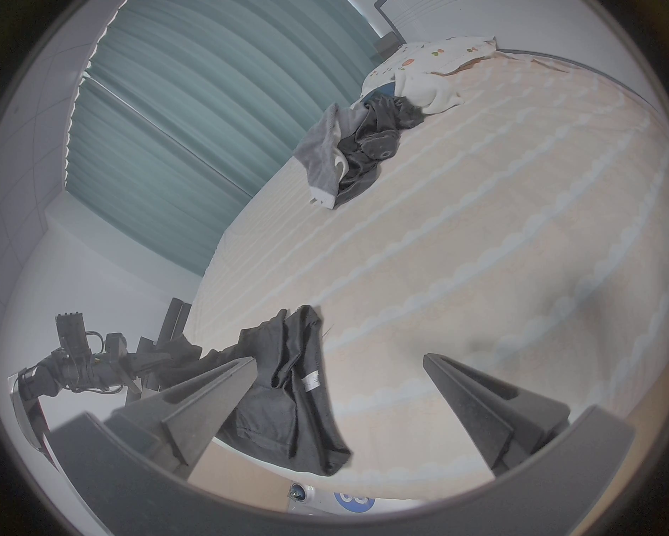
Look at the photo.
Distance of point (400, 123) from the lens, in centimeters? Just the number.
34.4

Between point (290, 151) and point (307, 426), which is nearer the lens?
point (307, 426)

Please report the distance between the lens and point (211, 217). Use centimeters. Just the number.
171.7

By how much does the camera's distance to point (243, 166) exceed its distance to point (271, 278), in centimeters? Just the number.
98.9

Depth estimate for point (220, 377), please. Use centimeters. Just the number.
6.3

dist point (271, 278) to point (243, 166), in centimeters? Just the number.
150.6

